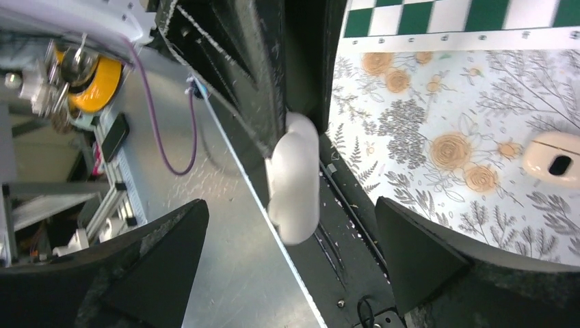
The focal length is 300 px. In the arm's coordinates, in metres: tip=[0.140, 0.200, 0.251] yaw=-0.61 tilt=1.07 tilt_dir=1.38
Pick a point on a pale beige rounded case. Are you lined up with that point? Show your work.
Pale beige rounded case: pixel (550, 163)
Going straight down, the gripper lands at: (291, 203)
Gap right in the image ~ 0.116 m
Gap up in the image ~ 0.028 m
Image right, in the arm's axes = (cos(yaw), sin(yaw)) = (cos(-0.61), sin(-0.61)) = (0.820, -0.573)
Image up, in the arm's axes = (-sin(yaw), cos(yaw)) = (0.573, 0.820)
Move = gap right * image right + gap up * image up = 0.116 * (0.820, -0.573) + 0.028 * (0.573, 0.820) = (0.111, -0.044) m
New position = tip + move = (0.140, 0.200) + (0.111, -0.044) = (0.251, 0.156) m
Distance to move = sqrt(0.111**2 + (-0.044)**2) = 0.119 m
Lined up (within 0.02 m)? 0.119 >= 0.02, so no
